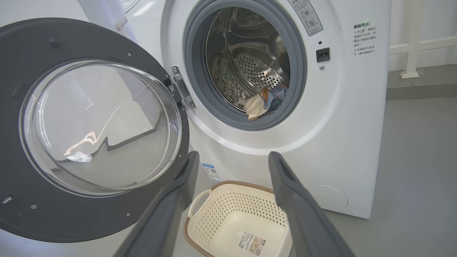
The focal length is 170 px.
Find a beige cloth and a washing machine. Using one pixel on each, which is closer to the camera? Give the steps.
Beige cloth: at (254, 109), depth ≈ 52.4 cm
Washing machine: at (238, 46), depth ≈ 64.3 cm
Compare the depths: 52.4 < 64.3
Answer: beige cloth
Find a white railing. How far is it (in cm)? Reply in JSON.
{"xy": [416, 45], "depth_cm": 72.3}
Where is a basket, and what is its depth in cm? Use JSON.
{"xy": [237, 227], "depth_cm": 55.1}
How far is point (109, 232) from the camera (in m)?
0.344
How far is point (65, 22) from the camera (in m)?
0.294
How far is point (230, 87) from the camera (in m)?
0.621
